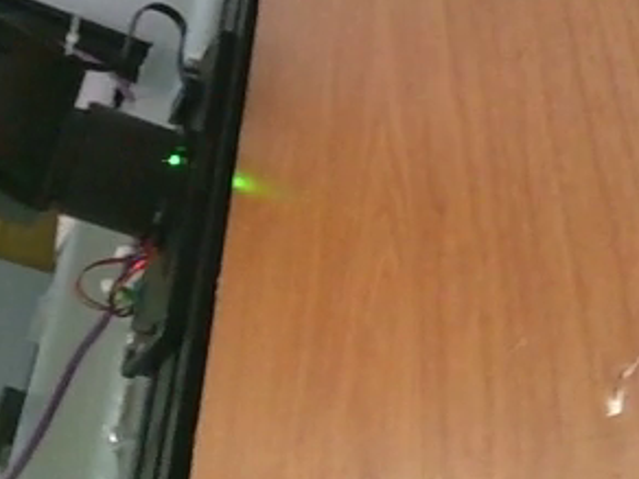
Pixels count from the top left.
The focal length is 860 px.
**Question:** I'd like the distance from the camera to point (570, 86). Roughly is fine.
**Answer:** about 18 centimetres

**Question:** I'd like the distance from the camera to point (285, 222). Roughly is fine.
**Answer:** about 31 centimetres

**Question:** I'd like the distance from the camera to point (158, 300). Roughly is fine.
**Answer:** about 42 centimetres

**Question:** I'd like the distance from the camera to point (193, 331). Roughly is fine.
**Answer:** about 38 centimetres

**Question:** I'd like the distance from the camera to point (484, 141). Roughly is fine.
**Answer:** about 21 centimetres

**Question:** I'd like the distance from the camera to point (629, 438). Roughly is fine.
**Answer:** about 14 centimetres

